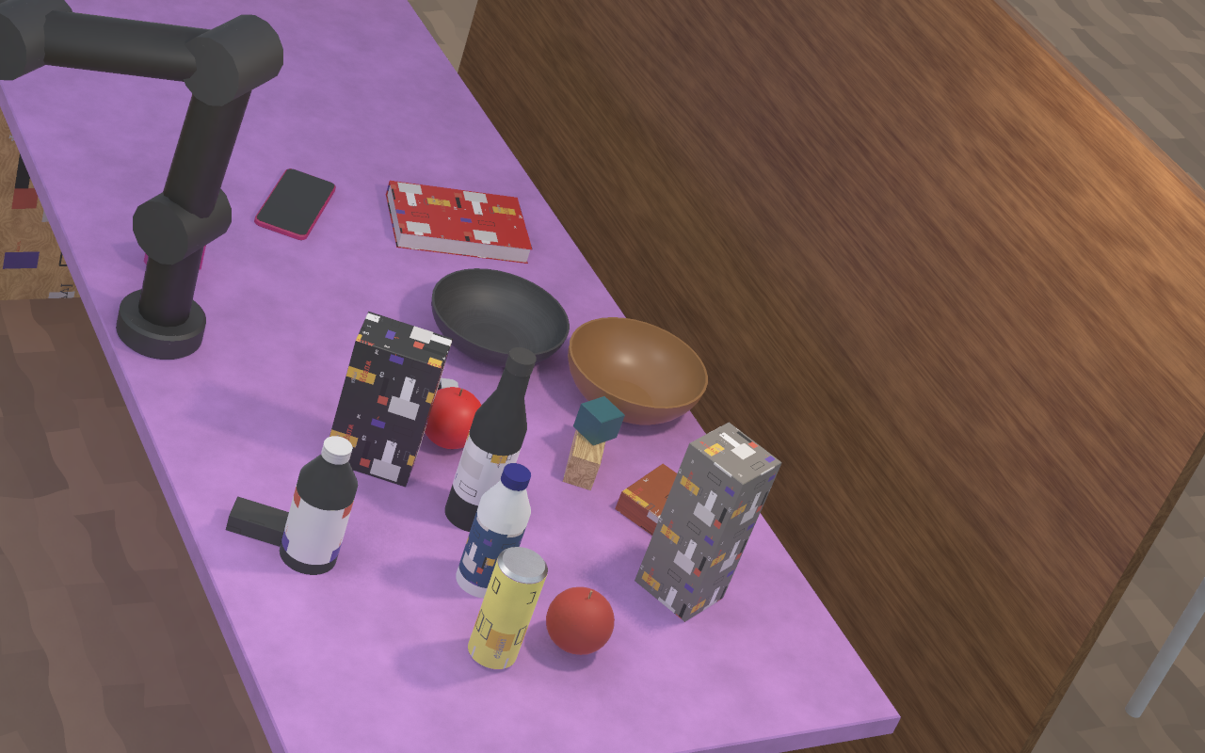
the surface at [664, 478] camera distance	2.53 metres
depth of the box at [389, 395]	2.36 metres
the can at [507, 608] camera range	2.19 metres
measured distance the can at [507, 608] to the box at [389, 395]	0.31 metres
